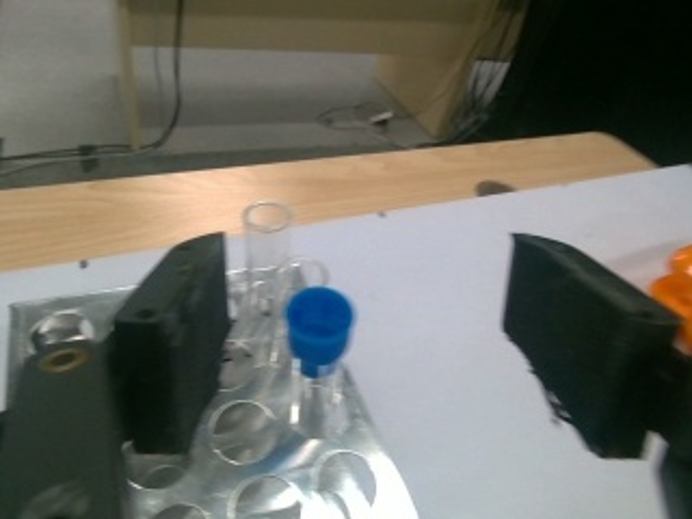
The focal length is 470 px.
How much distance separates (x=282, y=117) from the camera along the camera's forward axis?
5.982 ft

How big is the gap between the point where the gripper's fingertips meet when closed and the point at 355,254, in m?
0.201

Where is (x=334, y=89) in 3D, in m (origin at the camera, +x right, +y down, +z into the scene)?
(-0.056, -0.757, 2.092)

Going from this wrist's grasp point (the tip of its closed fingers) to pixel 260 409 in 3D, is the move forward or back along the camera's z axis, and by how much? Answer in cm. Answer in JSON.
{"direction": "forward", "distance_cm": 2.9}

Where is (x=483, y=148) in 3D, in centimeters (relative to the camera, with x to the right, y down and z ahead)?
(14.4, -11.8, 50.6)

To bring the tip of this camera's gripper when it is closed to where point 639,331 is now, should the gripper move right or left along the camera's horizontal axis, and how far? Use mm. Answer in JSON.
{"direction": "right", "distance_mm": 39}

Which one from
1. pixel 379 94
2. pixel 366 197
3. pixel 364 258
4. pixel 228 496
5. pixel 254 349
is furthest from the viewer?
pixel 379 94

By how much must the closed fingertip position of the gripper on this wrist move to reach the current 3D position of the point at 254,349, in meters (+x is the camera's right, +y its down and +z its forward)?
(-0.034, 0.028, 0.043)

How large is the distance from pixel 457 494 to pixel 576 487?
62mm

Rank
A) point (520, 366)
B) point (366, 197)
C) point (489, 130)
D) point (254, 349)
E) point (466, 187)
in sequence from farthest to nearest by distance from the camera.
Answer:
point (489, 130) → point (466, 187) → point (366, 197) → point (520, 366) → point (254, 349)

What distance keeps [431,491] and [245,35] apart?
1435 mm

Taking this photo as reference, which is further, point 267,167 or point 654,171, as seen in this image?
point 654,171

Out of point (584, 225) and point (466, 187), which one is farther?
point (466, 187)

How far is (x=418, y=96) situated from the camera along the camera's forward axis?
1.939m

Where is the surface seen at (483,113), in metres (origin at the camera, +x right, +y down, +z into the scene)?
(0.428, -0.458, 1.497)

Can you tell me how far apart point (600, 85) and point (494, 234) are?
1.172 meters

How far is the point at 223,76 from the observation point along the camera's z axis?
6.496ft

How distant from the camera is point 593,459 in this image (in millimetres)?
242

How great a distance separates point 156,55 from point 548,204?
4.691 feet

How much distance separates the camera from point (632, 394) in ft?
0.242

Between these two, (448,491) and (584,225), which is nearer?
(448,491)

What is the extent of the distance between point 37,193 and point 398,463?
0.298 metres

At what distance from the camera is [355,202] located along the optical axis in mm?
388

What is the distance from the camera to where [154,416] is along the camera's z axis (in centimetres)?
7.2

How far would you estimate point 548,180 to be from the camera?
483 millimetres

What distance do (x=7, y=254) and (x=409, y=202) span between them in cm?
29.5

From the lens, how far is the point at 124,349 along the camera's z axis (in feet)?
0.223
